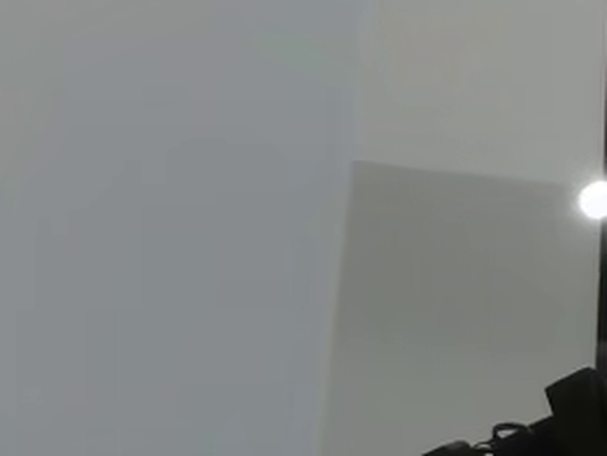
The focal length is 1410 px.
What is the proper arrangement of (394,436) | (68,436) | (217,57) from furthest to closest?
(394,436)
(217,57)
(68,436)

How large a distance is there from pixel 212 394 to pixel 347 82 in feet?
0.819

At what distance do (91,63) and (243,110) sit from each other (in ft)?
0.341

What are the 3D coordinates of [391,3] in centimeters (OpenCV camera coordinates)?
(13.7, -34.4, 222.4)

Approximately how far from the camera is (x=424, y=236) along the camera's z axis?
6.633 ft

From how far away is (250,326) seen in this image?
89.0cm

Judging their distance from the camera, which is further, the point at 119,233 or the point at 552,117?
the point at 552,117

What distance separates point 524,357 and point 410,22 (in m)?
0.578

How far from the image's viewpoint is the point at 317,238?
3.038 ft

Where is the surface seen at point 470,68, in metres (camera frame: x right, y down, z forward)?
(0.255, -0.241, 2.177)

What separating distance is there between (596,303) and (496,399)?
218 mm

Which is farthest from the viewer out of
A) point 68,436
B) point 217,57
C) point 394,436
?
point 394,436

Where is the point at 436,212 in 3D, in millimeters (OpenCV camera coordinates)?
(191, -22, 2043)

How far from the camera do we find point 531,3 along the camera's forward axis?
88.67 inches

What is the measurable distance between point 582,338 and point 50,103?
119.0 centimetres

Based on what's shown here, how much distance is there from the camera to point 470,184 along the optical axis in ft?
6.794

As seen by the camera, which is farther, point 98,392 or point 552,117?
point 552,117

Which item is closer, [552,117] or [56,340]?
[56,340]

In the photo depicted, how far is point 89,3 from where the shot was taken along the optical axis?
982 mm

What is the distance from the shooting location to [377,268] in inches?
78.33

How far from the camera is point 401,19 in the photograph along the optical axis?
2.210 m

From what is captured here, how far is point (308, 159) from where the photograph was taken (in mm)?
952

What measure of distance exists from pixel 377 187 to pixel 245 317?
117.6cm
